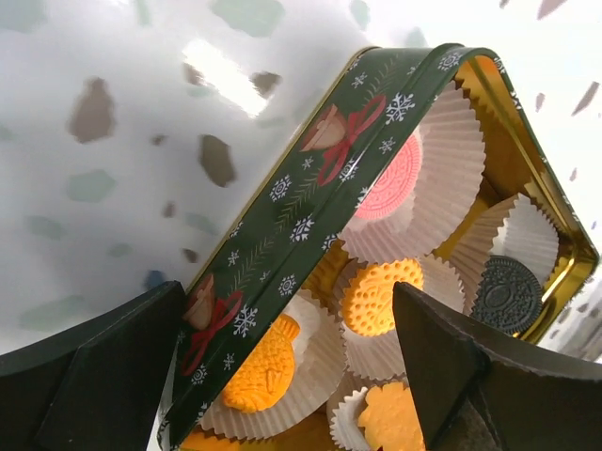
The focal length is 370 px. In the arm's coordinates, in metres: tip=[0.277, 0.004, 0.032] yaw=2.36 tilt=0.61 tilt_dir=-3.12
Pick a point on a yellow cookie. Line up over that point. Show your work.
Yellow cookie: at (367, 312)
Going straight down, the gripper lands at: (266, 263)
Error right in the picture ≈ 0.040 m
Error up in the picture ≈ -0.023 m
Picture right, in the arm's axes = (cos(yaw), sin(yaw)) = (cos(2.36), sin(2.36)) = (-0.710, 0.704)
Picture up, in the arm's axes = (-sin(yaw), cos(yaw)) = (-0.704, -0.710)
Move = error right × picture right + error up × picture up = 0.040 × (-0.710, 0.704) + (-0.023) × (-0.704, -0.710) = (-0.012, 0.044) m
Goal = tip + move = (0.277, 0.004) + (-0.012, 0.044) = (0.265, 0.048) m
Distance to move = √((-0.012)² + 0.044²) = 0.046 m
Already lined up (within 0.02 m)? 0.046 ≥ 0.02, so no
